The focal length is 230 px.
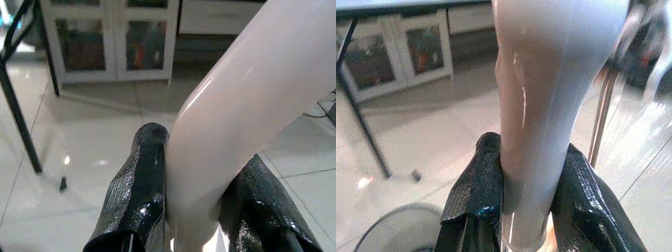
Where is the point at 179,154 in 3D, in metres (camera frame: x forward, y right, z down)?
(0.061, 0.003, 0.007)

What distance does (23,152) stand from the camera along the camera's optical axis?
3.134 ft

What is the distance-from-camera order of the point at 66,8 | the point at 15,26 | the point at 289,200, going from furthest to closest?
1. the point at 66,8
2. the point at 15,26
3. the point at 289,200

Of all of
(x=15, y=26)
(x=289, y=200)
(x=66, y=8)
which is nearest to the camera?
(x=289, y=200)

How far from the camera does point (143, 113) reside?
118.5 centimetres

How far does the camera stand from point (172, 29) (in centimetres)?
121.4

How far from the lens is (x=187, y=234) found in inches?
2.84

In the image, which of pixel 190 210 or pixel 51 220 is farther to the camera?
pixel 51 220

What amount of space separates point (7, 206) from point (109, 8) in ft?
2.979

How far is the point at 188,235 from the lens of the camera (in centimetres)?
7.3

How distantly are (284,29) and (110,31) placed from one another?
3.985 feet

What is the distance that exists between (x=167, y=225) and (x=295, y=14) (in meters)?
0.075

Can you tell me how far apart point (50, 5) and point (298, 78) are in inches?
48.09

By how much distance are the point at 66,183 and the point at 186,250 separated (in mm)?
889

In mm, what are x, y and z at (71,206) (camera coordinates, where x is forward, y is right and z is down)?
(809, -328, 273)

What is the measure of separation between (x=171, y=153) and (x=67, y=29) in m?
1.249

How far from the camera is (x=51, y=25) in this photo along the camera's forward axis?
1.077m

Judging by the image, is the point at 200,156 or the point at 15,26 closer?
the point at 200,156

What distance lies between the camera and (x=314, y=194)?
2.874 feet

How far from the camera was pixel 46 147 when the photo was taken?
0.980 metres

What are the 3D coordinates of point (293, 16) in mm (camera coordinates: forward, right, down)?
(73, 40, -35)

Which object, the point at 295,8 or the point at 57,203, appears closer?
the point at 295,8

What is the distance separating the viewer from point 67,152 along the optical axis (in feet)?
3.164
